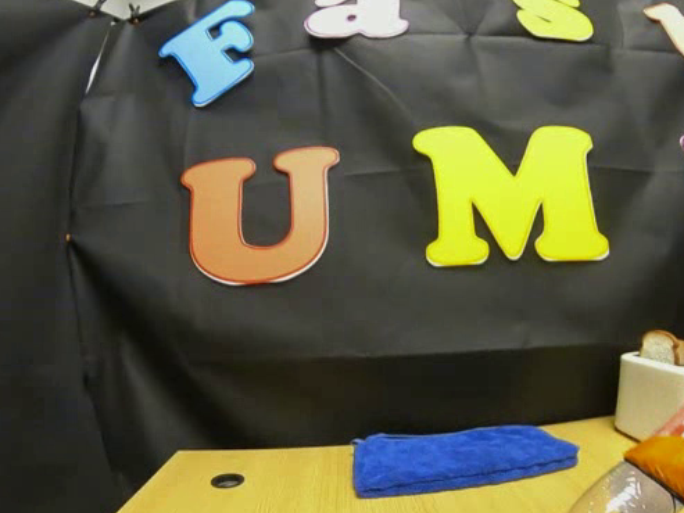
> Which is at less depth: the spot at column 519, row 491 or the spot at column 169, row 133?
The spot at column 519, row 491 is nearer the lens.
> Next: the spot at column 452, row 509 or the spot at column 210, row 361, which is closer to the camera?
The spot at column 452, row 509, I think.
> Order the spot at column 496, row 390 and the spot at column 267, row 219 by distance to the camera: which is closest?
The spot at column 496, row 390 is closer to the camera.
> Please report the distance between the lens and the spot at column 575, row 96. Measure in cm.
Around 76 cm.
